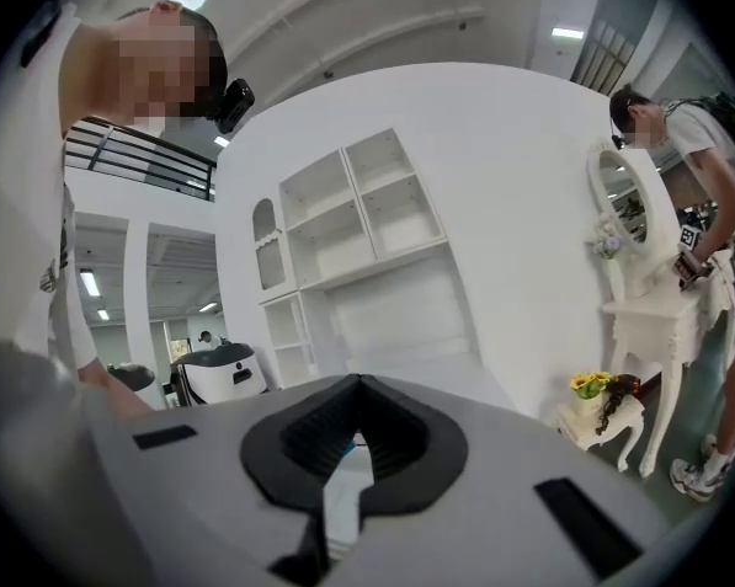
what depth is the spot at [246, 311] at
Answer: 1476 millimetres.
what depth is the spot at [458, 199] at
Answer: 824 millimetres.
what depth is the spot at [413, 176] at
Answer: 699 millimetres.
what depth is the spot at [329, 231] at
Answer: 1035 millimetres.
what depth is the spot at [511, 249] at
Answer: 749 millimetres.
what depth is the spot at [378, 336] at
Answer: 1019 millimetres.
